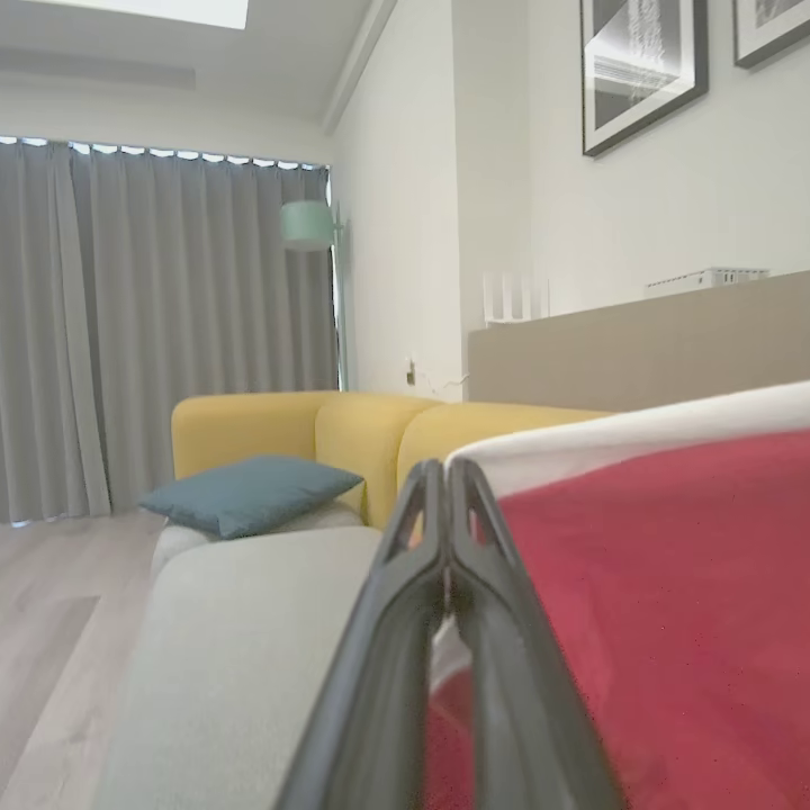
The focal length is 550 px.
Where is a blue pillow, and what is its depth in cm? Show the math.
Pixel: (239, 498)
Opposite edges: (171, 520), (342, 470)
Apparent size = √((342 − 171)² + (520 − 470)²) = 178 px
Actual size ≈ 49.0 cm
Distance = focal length × actual size / apparent size = 550 × 49.0 / 178 = 151.4 cm
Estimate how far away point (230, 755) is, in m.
0.570
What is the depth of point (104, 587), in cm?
201.8
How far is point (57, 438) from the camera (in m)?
3.029
